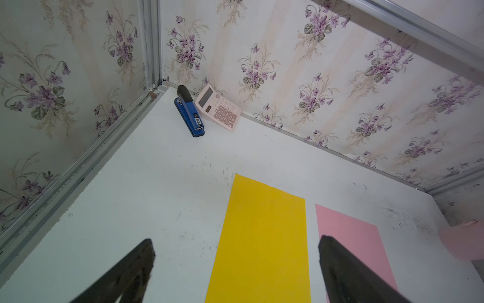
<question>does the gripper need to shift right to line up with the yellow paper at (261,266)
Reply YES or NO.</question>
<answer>YES</answer>
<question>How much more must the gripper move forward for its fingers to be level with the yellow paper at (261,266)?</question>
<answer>14.8 cm</answer>
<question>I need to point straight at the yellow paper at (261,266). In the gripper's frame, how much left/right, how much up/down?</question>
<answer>right 4.6 cm; down 27.2 cm</answer>
